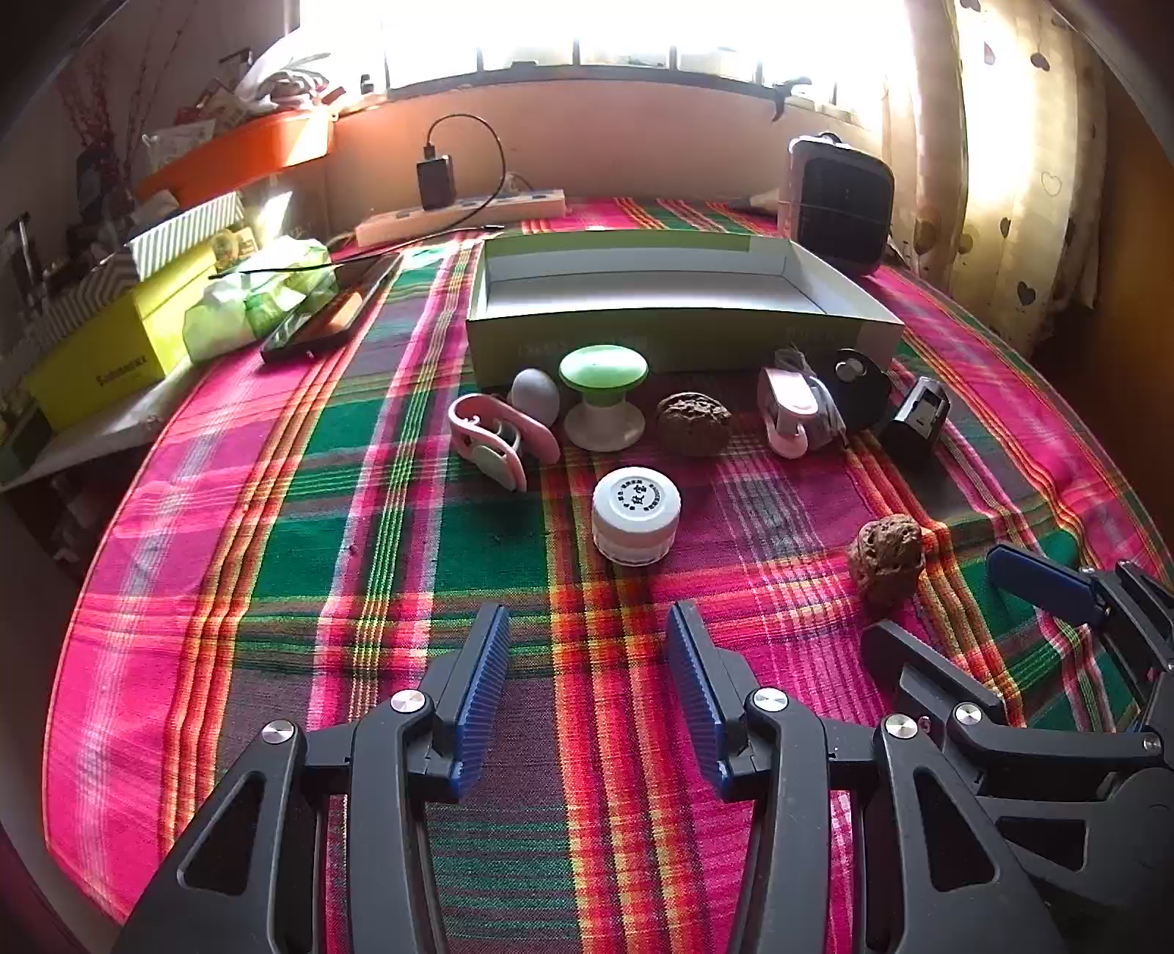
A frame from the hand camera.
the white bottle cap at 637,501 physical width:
2.6 centimetres
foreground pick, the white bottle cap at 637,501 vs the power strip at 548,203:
The white bottle cap
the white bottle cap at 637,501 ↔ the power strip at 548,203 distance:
45.7 centimetres
